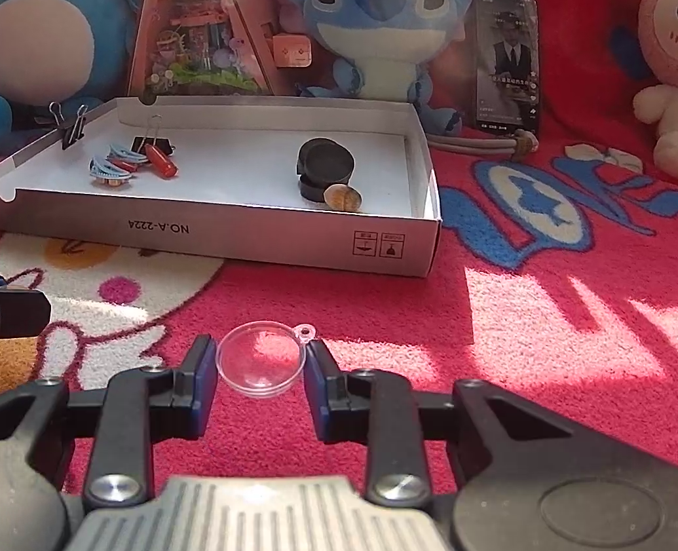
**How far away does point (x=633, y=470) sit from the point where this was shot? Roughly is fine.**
Approximately 6 centimetres

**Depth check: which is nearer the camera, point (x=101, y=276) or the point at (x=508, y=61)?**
Point (x=101, y=276)

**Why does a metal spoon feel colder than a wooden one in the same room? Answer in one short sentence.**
Metal conducts heat away from your hand faster than wood does.

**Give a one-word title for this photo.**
Gripper

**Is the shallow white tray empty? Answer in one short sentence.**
No, there are several small items in it.

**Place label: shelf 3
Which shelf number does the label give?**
Shelf 3

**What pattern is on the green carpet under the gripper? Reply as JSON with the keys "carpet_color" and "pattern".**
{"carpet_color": "mostly pink-red, not green", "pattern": "cartoon-like shapes and blue lettering"}

